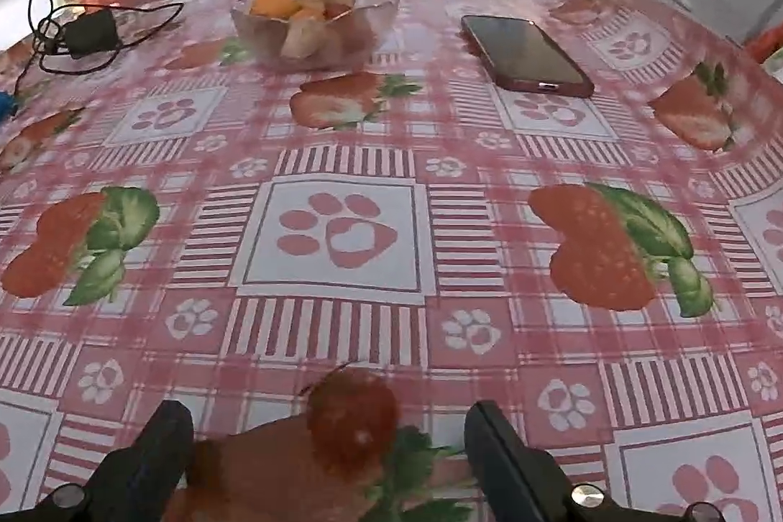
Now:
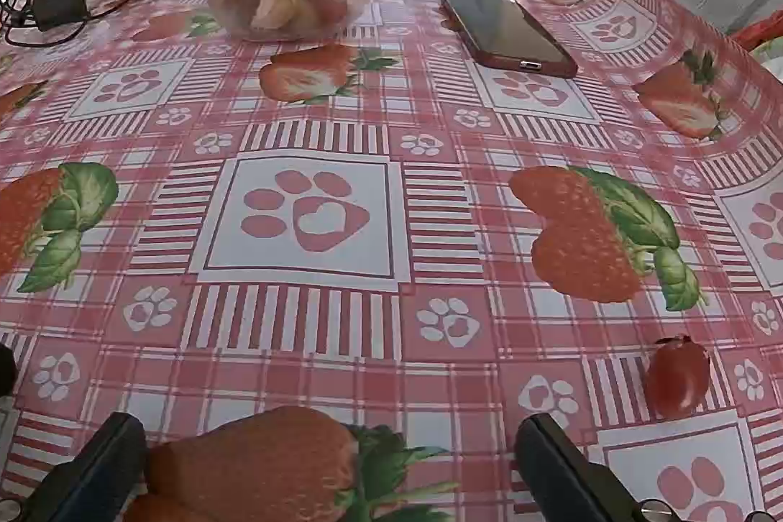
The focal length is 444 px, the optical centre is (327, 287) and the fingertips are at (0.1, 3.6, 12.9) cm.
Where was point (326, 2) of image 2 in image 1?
[352, 31]
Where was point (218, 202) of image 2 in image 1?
[255, 222]
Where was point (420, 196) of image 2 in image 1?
[444, 215]
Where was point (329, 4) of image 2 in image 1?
[355, 33]
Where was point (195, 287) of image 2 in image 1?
[235, 299]
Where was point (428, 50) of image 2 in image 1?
[451, 75]
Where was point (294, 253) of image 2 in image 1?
[327, 269]
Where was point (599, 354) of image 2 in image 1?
[615, 359]
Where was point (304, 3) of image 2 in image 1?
[331, 32]
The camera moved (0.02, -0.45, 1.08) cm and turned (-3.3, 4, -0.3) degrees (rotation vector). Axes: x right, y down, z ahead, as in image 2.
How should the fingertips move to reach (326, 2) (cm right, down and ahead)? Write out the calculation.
Same point in image 1: (352, 31)
Lens distortion: too large to triangulate
Depth by eye: about 24.0 cm
Right of the camera: about 0.0 cm
Down from the camera: about -18.1 cm
From the fingertips = (right, down, depth) - fingertips = (0.0, -18.1, 24.0) - (0.1, 3.6, 12.9) = (-0.1, -21.7, 11.1) cm
Would the fingertips close on that exact spot? no
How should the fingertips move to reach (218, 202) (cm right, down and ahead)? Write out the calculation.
Same point in image 1: (255, 222)
Lens distortion: small
With the camera's turn undone = (255, 222) rotated by (3.3, -4, 0.3) degrees = (222, 194)
Shift in y = 194 - 202 = -8 px, too small to triangulate
Depth by eye: about 17.0 cm
Right of the camera: about -4.3 cm
Down from the camera: about -3.4 cm
From the fingertips = (right, down, depth) - fingertips = (-4.3, -3.4, 17.0) - (0.1, 3.6, 12.9) = (-4.4, -7.0, 4.1) cm
Would the fingertips close on that exact spot? no
